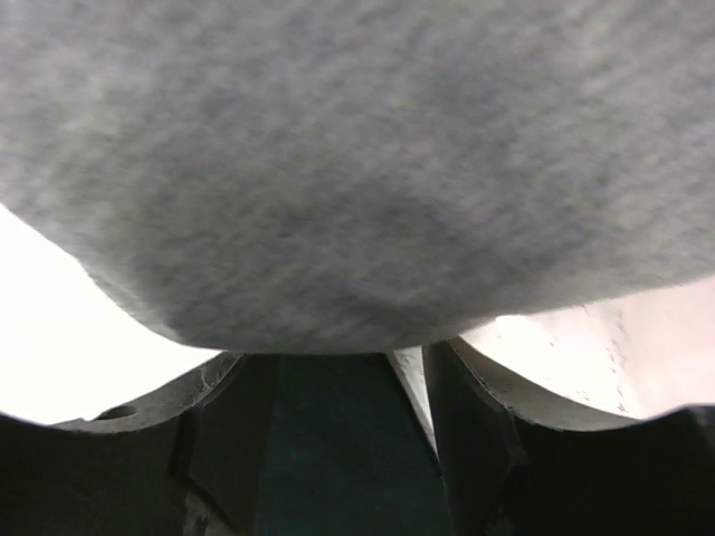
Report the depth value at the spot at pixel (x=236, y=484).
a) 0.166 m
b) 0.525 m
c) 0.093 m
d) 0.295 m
c)
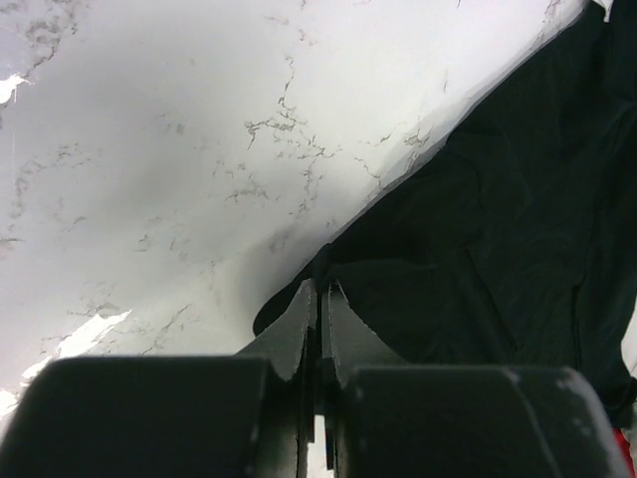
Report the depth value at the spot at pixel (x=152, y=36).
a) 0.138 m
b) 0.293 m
a)
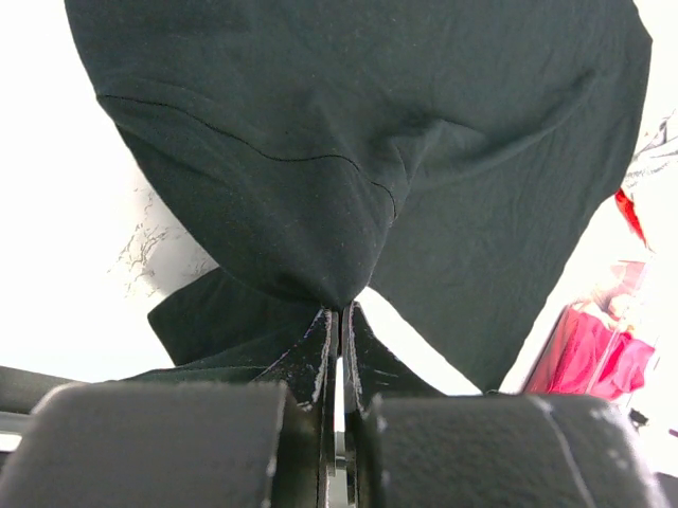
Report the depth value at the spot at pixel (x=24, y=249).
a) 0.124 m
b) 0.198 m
b)
